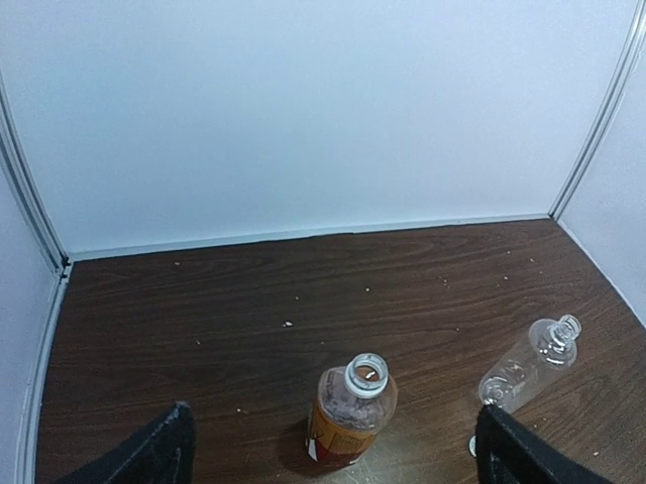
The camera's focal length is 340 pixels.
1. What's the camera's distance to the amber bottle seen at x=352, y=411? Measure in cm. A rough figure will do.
23cm
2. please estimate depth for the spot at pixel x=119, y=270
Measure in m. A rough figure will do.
0.48m
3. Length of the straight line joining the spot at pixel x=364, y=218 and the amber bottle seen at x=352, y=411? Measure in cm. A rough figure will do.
45cm
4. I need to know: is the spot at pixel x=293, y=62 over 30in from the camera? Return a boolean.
false
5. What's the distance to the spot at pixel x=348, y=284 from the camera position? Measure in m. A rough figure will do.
0.53m
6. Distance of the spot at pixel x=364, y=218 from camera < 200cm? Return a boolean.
true
